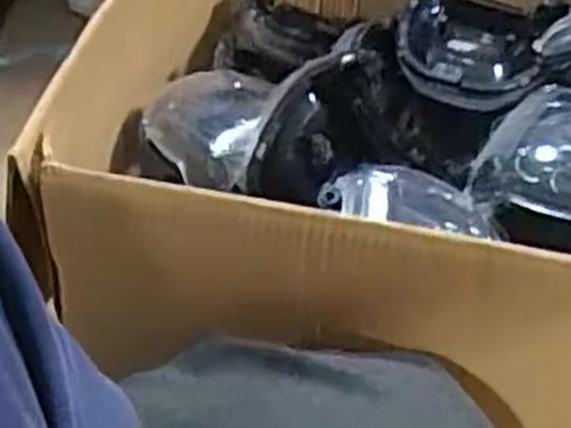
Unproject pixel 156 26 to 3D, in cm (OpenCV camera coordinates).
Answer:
(-14.3, -20.8, 104.5)

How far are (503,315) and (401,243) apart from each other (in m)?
0.07

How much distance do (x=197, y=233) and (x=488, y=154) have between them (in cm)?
23.1

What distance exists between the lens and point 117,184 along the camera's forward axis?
0.55m

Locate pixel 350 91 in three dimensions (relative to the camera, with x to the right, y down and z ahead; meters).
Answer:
(0.047, -0.089, 0.682)

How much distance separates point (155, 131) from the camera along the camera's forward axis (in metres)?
0.72

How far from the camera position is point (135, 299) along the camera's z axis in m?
0.58

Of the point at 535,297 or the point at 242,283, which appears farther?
the point at 242,283

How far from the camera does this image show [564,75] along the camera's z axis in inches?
27.87

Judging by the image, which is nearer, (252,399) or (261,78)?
(252,399)

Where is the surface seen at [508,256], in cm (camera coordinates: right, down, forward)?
(12.3, 2.4, 51.4)

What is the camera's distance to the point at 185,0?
1.02 meters

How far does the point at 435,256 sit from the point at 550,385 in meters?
0.10

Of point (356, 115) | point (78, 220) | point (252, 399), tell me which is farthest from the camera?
point (356, 115)

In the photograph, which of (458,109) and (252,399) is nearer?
(252,399)

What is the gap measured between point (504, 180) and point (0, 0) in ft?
3.44

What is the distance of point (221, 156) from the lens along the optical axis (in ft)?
2.31

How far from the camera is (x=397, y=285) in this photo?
1.775ft

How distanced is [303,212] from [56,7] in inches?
41.69

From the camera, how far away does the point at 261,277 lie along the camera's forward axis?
0.56 metres

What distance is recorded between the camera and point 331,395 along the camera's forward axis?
485 mm

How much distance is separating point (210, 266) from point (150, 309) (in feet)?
0.17

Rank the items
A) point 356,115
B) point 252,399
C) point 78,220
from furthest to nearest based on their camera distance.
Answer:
point 356,115 → point 78,220 → point 252,399
